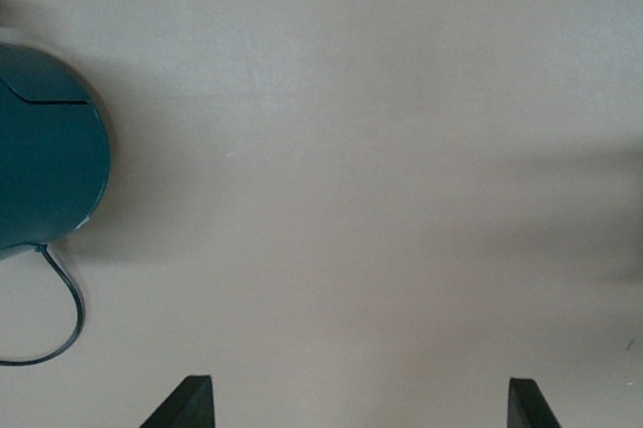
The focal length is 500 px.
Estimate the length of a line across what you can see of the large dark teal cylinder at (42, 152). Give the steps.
Physical size ~ 20.7 cm
Endpoints: (42, 53), (42, 242)
Size in the image = 242 - 53 = 189 px
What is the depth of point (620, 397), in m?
0.68
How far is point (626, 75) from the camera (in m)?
0.59
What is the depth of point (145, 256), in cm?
62.5
